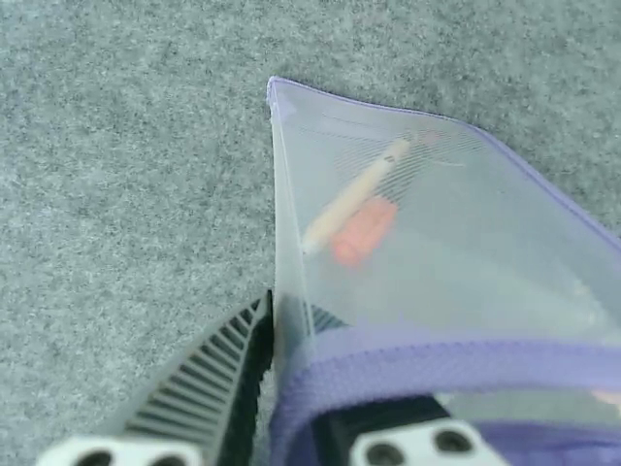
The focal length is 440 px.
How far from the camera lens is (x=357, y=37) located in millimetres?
270

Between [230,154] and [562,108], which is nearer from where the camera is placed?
[230,154]

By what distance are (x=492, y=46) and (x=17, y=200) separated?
30.1 cm

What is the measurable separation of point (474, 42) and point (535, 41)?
0.041m

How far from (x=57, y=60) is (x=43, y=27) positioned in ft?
0.068

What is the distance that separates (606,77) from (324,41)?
188 mm

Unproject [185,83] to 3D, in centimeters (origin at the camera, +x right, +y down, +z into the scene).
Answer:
(-7.3, -8.8, 25.9)

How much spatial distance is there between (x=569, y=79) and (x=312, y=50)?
0.549 ft

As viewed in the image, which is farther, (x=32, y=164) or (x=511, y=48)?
(x=511, y=48)

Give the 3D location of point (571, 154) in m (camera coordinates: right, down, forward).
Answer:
(0.170, -0.051, 0.285)

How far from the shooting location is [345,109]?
0.259m

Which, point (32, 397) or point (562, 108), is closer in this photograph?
point (32, 397)

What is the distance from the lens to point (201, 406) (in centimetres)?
8.6

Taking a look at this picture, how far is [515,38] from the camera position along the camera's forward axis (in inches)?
11.04

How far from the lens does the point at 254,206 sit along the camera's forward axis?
264 millimetres

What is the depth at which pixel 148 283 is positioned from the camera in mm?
259

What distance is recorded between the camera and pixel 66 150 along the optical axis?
253 mm

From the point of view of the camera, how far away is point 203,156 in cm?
26.1

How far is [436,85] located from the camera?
0.275 m

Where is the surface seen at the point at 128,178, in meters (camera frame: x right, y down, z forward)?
(-0.106, -0.033, 0.257)

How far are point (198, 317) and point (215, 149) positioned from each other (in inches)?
3.96
